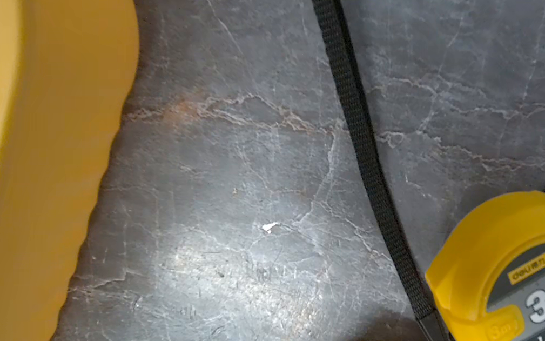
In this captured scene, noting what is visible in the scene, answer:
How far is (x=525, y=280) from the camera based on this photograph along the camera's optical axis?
99 mm

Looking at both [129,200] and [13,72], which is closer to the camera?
[13,72]

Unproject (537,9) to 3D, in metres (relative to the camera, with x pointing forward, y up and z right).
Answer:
(0.117, 0.054, 0.094)

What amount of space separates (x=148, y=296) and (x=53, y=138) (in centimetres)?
8.2

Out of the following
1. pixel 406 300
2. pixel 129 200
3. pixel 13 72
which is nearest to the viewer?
pixel 13 72

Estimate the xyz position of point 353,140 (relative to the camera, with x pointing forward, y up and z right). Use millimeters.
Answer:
(138, 11, 32)

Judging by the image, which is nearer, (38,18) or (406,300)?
(38,18)

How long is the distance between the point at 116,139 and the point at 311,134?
80 millimetres

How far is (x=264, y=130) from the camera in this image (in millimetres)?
150

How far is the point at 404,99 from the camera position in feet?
0.439

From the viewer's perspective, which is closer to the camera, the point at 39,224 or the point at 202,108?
the point at 39,224

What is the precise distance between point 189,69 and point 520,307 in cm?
14.4

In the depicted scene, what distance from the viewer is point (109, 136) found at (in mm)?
156

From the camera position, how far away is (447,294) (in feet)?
0.359

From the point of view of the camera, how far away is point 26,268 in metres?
0.135

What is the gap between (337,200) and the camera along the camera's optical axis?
0.481ft

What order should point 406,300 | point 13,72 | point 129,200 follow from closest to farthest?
point 13,72, point 406,300, point 129,200

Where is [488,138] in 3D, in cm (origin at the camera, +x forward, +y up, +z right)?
(12.7, 1.2, 8.3)

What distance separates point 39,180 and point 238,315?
89mm

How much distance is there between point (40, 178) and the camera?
122 mm

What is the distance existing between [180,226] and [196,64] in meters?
0.063

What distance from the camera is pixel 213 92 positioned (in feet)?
0.502

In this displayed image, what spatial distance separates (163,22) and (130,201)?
0.225ft
